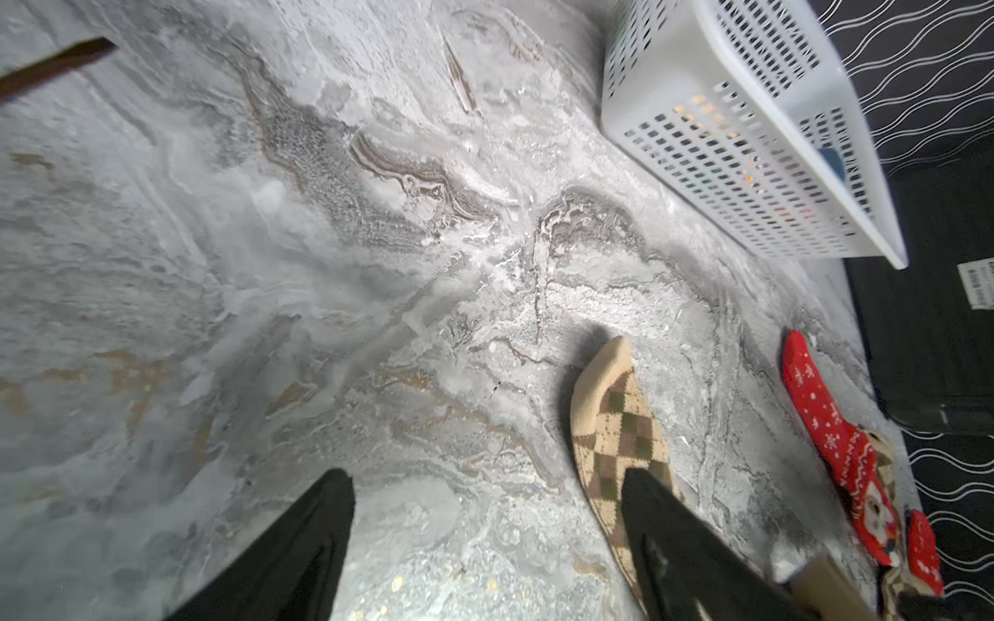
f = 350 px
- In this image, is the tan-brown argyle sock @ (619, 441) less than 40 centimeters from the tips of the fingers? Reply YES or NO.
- YES
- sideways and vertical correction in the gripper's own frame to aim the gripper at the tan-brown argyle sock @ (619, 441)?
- 7.8 centimeters right and 8.1 centimeters down
